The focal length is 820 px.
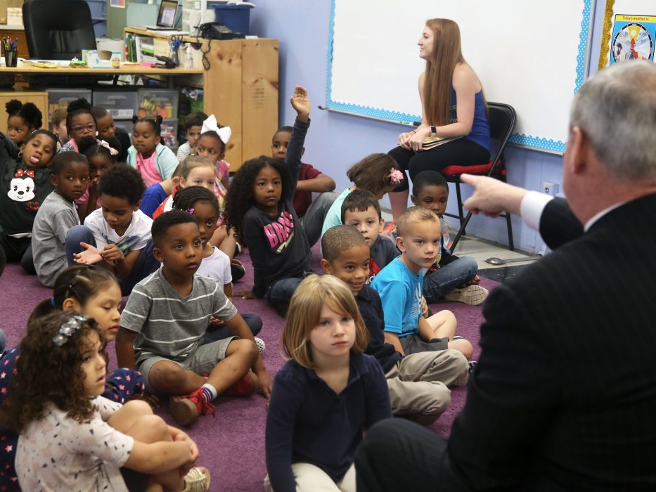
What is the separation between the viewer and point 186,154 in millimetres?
4820

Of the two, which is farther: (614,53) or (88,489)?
(614,53)

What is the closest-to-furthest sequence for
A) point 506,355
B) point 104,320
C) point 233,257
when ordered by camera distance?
point 506,355 → point 104,320 → point 233,257

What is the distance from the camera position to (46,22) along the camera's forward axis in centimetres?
662

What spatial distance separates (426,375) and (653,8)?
7.35ft

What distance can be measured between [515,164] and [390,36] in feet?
4.43

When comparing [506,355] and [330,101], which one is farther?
[330,101]

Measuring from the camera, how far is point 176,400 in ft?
7.82

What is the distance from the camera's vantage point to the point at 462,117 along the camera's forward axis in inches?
169

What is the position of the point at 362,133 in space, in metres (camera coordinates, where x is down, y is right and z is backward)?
(-0.78, 0.24, -5.65)

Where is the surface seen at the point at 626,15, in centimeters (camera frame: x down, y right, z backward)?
(-108, 141, -383)

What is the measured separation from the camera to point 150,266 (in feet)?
10.3

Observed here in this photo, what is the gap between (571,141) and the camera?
3.81 feet

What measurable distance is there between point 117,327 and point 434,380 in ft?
3.31

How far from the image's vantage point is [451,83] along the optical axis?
437 cm

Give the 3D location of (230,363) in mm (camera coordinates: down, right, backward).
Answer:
(360, -301, -2511)

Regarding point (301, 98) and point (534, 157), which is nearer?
point (301, 98)

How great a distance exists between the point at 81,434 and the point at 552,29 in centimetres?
337

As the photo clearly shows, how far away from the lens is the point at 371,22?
17.7 feet

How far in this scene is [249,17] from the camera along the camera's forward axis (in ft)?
21.4

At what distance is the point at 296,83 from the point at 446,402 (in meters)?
4.34

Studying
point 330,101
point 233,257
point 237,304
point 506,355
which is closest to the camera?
point 506,355

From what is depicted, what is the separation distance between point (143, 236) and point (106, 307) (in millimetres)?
1211
